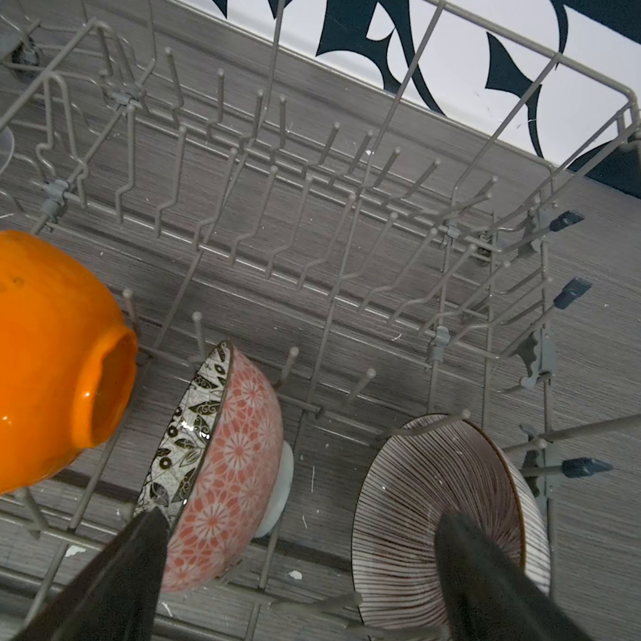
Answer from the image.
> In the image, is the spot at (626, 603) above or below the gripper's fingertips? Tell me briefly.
In the image, the spot at (626, 603) is below the gripper's fingertips.
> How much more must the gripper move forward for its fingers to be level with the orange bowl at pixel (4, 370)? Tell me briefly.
0.049 meters forward.
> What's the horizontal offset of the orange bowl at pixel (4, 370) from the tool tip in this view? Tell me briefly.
Something like 0.110 meters left.
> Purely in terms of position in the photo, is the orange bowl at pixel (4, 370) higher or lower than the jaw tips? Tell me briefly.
In the photo, the orange bowl at pixel (4, 370) appears higher than the jaw tips.
